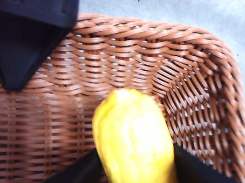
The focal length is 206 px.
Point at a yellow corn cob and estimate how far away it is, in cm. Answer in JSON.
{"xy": [132, 149], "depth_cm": 9.9}
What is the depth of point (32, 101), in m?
0.184
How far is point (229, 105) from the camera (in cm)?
16.1
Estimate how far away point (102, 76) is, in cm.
18.8
